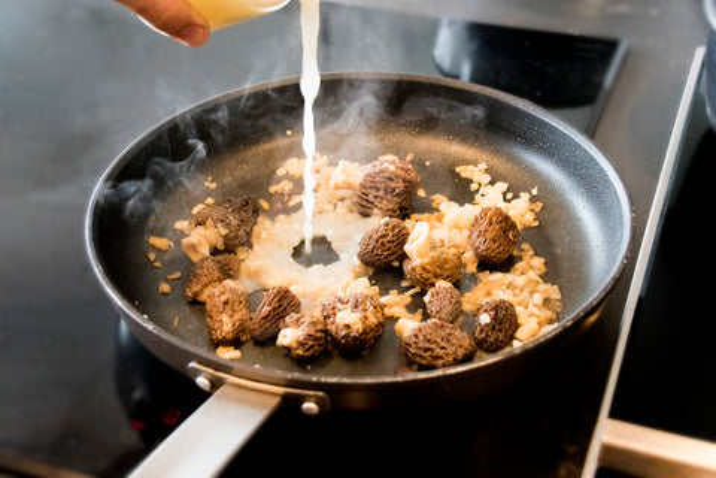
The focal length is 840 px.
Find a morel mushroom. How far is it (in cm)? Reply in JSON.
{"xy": [434, 342], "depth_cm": 47.5}
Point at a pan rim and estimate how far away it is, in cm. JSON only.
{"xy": [394, 377], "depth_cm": 40.8}
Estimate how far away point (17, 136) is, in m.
0.68
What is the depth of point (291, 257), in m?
0.56
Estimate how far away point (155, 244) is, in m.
0.57
